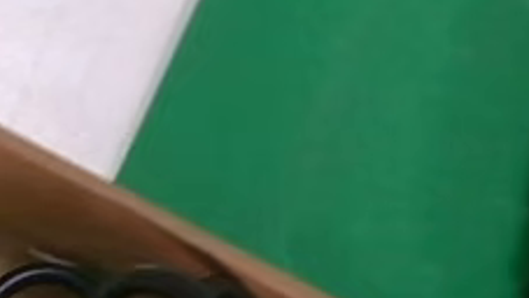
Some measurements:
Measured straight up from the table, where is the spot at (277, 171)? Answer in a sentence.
It's 0.0 inches up.
